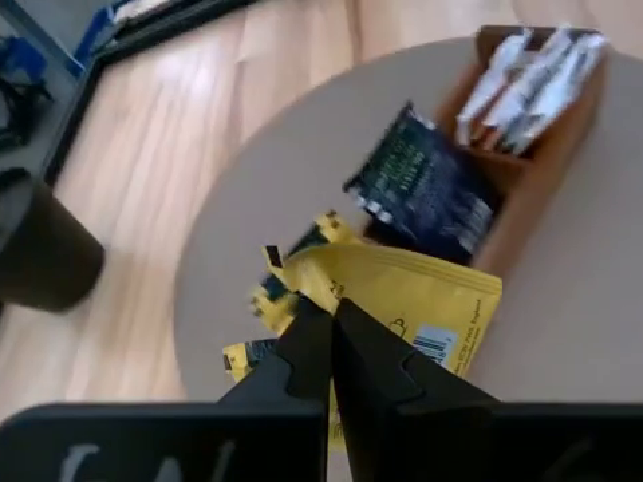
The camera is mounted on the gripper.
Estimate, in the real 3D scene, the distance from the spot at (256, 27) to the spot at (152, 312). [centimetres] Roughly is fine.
37 cm
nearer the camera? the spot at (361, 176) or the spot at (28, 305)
the spot at (361, 176)
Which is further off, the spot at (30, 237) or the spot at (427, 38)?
the spot at (427, 38)
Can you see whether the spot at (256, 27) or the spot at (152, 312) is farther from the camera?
the spot at (256, 27)
